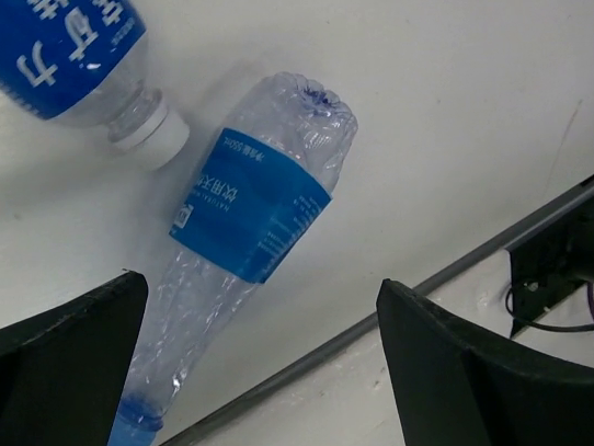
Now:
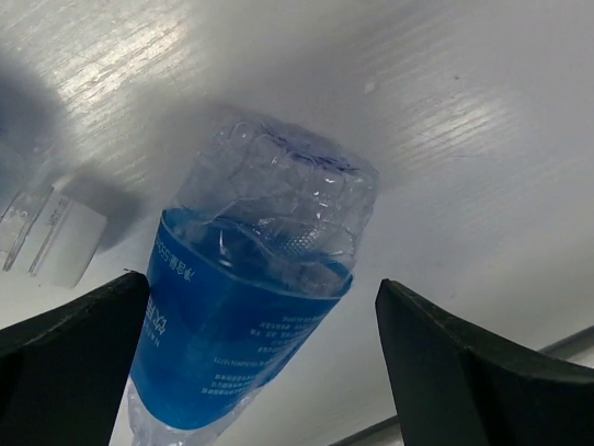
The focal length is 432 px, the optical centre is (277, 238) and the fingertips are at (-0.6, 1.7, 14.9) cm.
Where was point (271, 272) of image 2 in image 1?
[308, 165]
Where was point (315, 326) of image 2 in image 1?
[317, 215]
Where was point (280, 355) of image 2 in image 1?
[298, 232]
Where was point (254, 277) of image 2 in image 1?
[304, 166]
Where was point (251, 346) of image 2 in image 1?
[291, 214]
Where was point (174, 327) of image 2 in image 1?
[245, 196]
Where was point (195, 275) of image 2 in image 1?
[266, 157]
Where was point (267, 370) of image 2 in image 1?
[289, 244]
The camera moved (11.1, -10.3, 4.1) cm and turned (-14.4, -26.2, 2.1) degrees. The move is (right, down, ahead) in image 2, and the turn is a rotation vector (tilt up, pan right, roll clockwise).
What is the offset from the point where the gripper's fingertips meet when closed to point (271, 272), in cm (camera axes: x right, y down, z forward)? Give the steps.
Same point in image 1: (308, 165)
Lens distortion: small
Corrected for the turn = (308, 165) rotated by (14.4, 26.2, -2.1) degrees = (538, 15)
Shift in x = 538 - 271 = 267 px
Pixels from centre = 538 - 277 = 261 px
Depth = (focal length * move right - pixels from centre * move ahead) / shift = (432 * 11.1 - 261 * 4.1) / 267 = (4795.2 - 1070.1) / 267 = 3725.1 / 267 = 14.0 cm
Right of the camera = (x - centre x) * depth / focal length = (271 - 277) * 14.0 / 432 = -0.2 cm
Down from the camera = (y - centre y) * depth / focal length = (272 - 238) * 14.0 / 432 = 1.1 cm
Offset = (right, down, depth) - fingertips = (-0.2, 1.1, 14.0) - (-0.6, 1.7, 14.9) = (0.4, -0.6, -0.9) cm
Between the fingers? maybe
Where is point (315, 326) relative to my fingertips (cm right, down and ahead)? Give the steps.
Same point in image 1: (317, 215)
Lens distortion: small
Corrected for the turn = (317, 215) rotated by (14.4, 26.2, -2.1) degrees = (548, 80)
Shift in y = 80 - 326 = -246 px
Pixels from centre = 80 - 238 = -158 px
Depth = (focal length * move down - pixels from centre * move ahead) / shift = (432 * (-10.3) - (-158) * 4.1) / (-246) = (-4449.6 - (-647.8)) / (-246) = -3801.8 / (-246) = 15.5 cm
Right of the camera = (x - centre x) * depth / focal length = (315 - 277) * 15.5 / 432 = 1.4 cm
Down from the camera = (y - centre y) * depth / focal length = (326 - 238) * 15.5 / 432 = 3.2 cm
Offset = (right, down, depth) - fingertips = (1.4, 3.2, 15.5) - (-0.6, 1.7, 14.9) = (2.0, 1.5, 0.6) cm
Between the fingers? maybe
